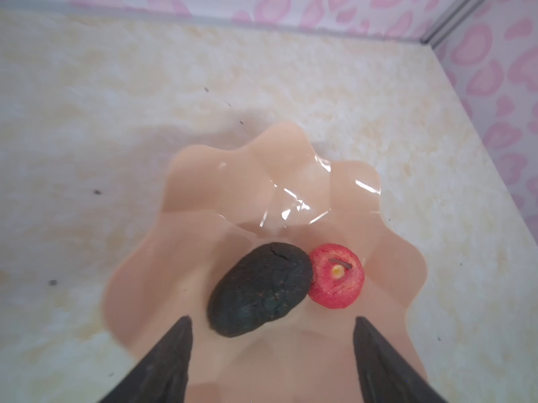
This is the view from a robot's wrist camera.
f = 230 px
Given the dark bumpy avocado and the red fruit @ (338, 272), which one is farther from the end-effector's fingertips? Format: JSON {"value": "red fruit"}
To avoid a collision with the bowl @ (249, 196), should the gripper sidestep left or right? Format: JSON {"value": "right"}
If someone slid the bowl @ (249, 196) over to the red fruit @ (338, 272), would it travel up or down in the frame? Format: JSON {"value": "down"}
